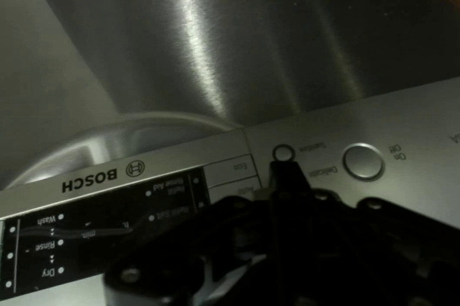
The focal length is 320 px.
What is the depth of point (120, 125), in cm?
24.0
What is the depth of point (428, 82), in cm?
22.5
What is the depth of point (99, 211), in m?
0.183
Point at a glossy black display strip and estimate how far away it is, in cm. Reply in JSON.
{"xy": [91, 236], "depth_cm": 17.7}
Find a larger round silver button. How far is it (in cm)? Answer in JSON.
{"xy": [363, 161], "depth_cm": 18.1}
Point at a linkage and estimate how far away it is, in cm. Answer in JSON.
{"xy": [178, 240], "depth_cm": 9.9}
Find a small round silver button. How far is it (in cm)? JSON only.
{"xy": [283, 153], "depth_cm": 18.7}
